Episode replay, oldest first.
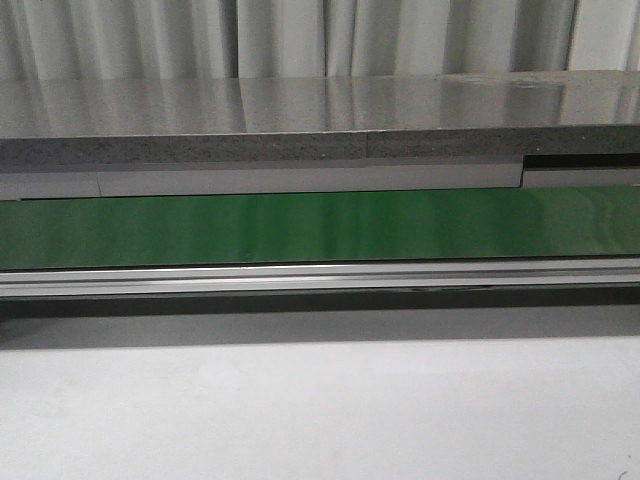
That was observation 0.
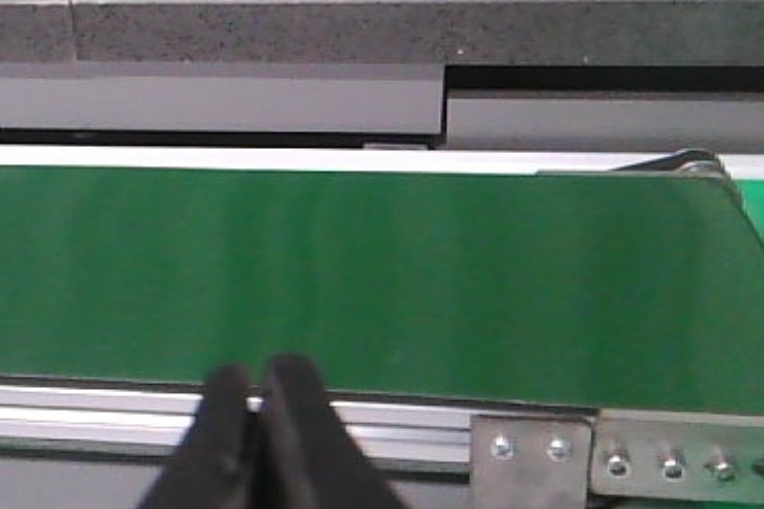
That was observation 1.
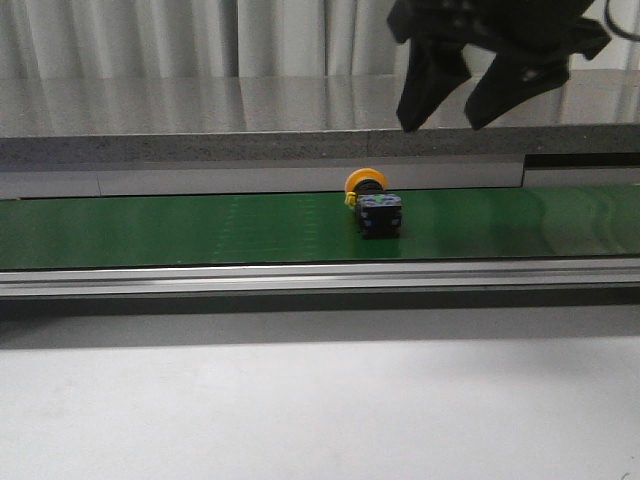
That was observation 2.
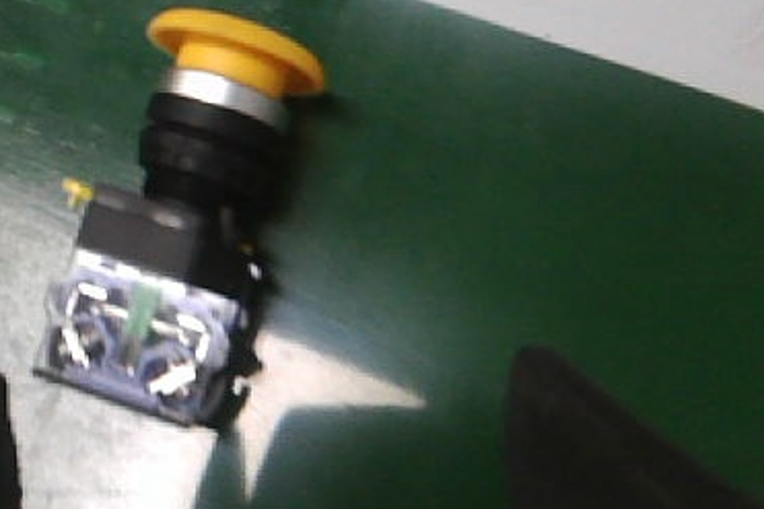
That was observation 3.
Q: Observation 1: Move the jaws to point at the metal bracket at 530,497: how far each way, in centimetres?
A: Correction is 7.9 centimetres right and 12.5 centimetres down.
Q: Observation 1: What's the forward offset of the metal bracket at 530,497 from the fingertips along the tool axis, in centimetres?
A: Roughly 14.5 centimetres.
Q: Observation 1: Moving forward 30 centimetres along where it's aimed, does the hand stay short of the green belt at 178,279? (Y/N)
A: N
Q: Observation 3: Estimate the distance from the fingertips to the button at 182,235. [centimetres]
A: It's 8.1 centimetres.
